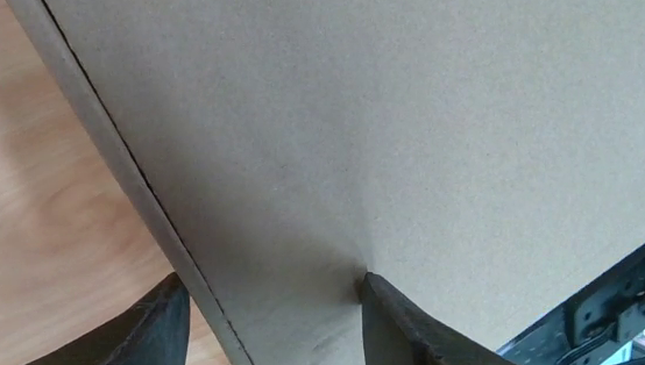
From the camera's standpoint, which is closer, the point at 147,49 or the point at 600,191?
the point at 147,49

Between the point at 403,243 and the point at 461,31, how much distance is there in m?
0.061

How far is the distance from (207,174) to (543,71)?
0.351 ft

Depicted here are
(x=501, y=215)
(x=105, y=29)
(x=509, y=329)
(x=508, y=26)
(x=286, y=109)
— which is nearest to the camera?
(x=105, y=29)

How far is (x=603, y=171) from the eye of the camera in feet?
0.619

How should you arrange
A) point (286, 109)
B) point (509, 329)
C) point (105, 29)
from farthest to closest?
point (509, 329), point (286, 109), point (105, 29)

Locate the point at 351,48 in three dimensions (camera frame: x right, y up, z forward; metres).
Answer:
(0.007, 0.033, 0.127)

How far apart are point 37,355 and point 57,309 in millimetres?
18

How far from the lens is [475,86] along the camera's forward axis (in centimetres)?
14.9

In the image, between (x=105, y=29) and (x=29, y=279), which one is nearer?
(x=105, y=29)

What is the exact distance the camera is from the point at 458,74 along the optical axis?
145mm

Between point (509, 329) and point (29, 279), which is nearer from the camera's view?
point (29, 279)

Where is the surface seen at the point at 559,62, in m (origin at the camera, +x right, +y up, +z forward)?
(0.071, 0.036, 0.162)

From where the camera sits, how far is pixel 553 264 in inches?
7.54

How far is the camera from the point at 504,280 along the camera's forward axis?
18.1 cm

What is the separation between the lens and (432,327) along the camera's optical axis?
4.09 inches

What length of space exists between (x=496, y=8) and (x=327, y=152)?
62 millimetres

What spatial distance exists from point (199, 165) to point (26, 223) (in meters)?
0.075

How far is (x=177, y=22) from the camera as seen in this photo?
10.6 cm

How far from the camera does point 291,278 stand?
137 millimetres

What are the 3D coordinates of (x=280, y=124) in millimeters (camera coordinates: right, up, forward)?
(-11, 14, 124)

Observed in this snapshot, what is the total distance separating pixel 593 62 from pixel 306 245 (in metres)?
0.110

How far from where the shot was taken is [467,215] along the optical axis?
163 millimetres
